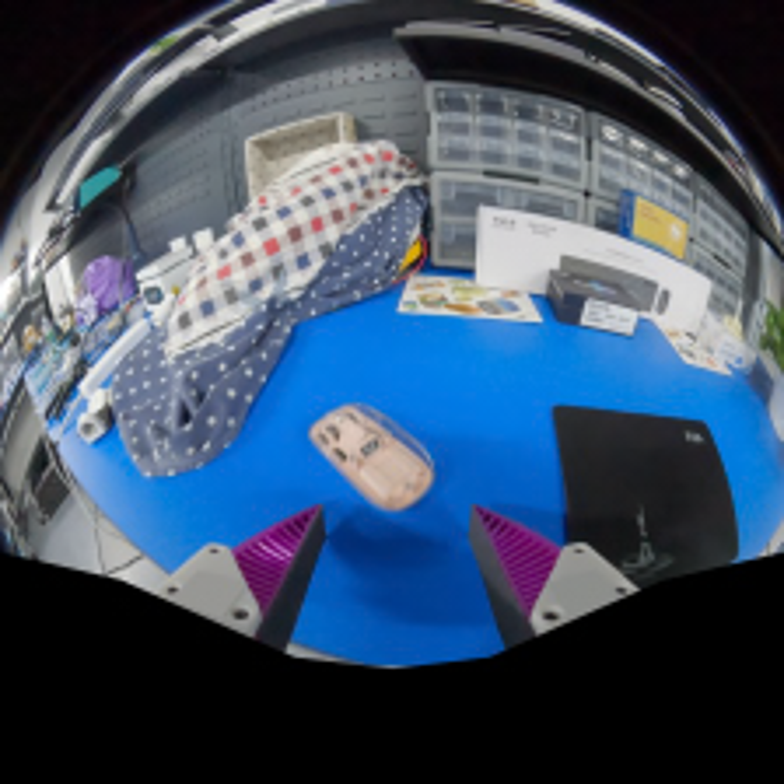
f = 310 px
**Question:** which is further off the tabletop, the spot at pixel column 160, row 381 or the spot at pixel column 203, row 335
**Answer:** the spot at pixel column 203, row 335

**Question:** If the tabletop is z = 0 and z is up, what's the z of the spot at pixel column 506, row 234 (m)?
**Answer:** roughly 0.104 metres

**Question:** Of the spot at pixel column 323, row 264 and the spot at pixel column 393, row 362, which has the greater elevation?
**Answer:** the spot at pixel column 323, row 264

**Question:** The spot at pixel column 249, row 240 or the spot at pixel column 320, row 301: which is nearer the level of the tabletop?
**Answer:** the spot at pixel column 320, row 301

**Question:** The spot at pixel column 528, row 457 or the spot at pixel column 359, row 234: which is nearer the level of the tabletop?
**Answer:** the spot at pixel column 528, row 457

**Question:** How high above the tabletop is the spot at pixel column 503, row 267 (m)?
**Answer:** roughly 0.044 metres

